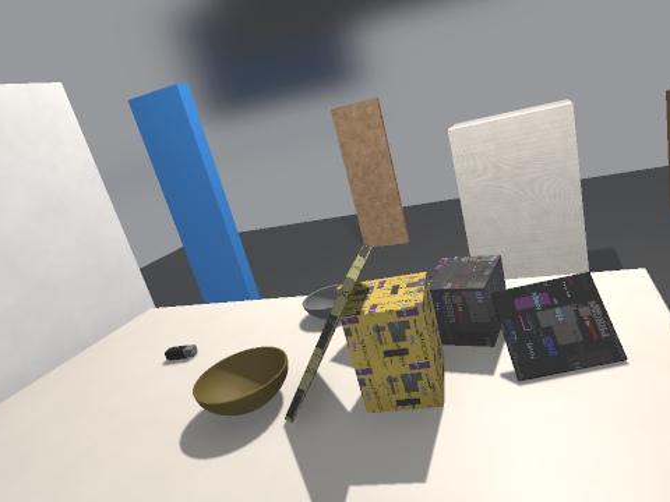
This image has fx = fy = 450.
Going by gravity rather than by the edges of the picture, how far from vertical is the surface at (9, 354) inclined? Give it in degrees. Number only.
0
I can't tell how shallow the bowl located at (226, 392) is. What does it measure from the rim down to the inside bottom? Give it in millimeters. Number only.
37
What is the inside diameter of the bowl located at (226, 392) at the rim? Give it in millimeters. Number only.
102
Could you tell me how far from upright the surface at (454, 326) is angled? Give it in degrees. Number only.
0
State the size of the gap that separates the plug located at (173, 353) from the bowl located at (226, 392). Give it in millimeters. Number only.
137
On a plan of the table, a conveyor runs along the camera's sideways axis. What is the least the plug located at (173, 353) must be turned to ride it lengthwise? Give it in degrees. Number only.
14
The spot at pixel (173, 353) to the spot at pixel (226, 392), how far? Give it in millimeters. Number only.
178
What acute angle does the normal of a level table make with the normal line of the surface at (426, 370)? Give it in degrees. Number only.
90
